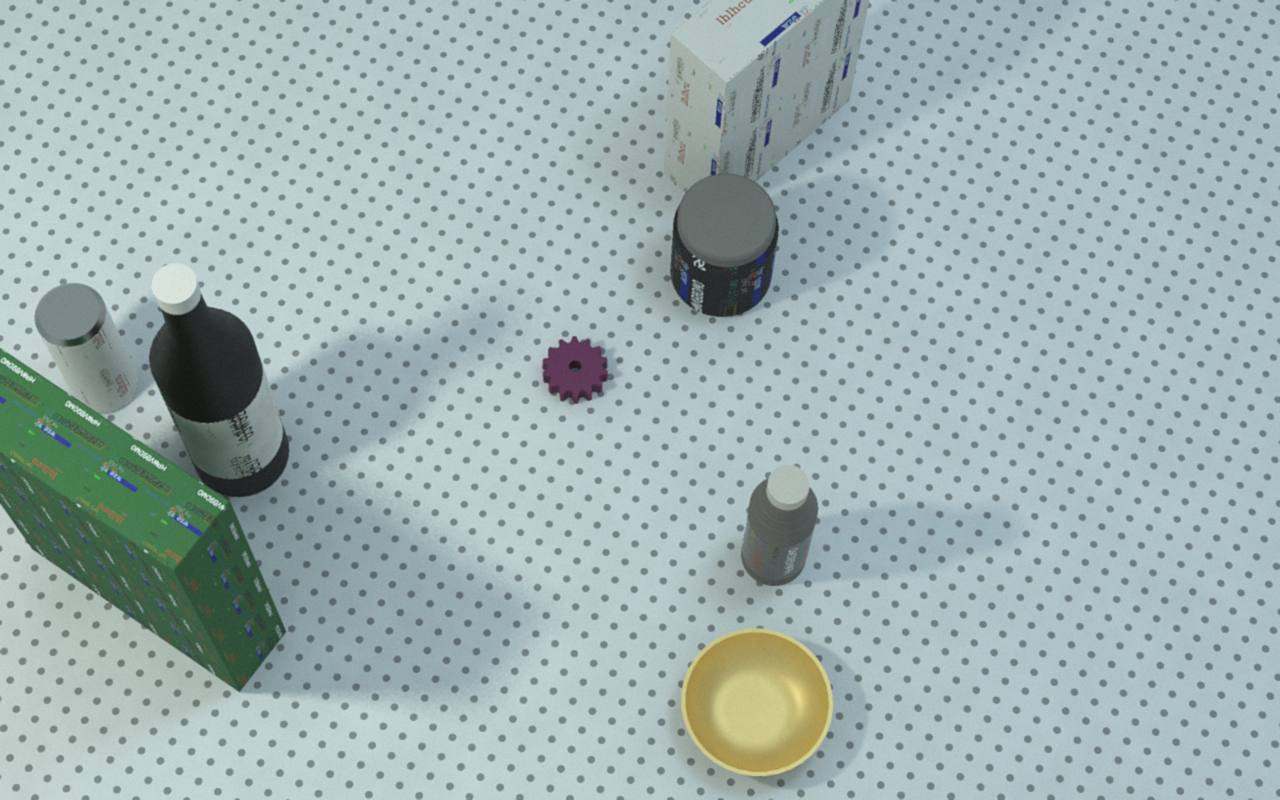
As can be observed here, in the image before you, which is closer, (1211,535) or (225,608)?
(225,608)

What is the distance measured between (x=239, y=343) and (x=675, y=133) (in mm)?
419

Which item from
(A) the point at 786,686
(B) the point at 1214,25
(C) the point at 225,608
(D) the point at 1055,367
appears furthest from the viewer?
(B) the point at 1214,25

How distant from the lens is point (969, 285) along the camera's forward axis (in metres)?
1.83

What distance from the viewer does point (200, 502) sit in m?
1.44

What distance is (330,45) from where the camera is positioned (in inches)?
75.23

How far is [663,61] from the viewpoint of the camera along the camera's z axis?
1910 mm

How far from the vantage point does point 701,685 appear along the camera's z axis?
1677 mm

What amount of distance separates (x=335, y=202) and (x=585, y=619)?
419 millimetres

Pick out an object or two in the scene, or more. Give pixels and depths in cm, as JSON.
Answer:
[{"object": "bottle", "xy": [215, 389], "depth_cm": 156.9}]

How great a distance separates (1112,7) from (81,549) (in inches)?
39.06

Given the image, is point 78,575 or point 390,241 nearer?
point 78,575

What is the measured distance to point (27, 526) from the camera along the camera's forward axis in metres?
1.64

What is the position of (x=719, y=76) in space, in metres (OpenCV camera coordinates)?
(0.059, -0.241, 1.656)

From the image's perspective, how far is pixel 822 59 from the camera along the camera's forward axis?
177.2cm

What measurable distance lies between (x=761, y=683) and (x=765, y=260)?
33.0 centimetres

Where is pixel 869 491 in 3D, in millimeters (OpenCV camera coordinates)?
(181, 72, 1756)

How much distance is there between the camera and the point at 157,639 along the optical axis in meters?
1.70
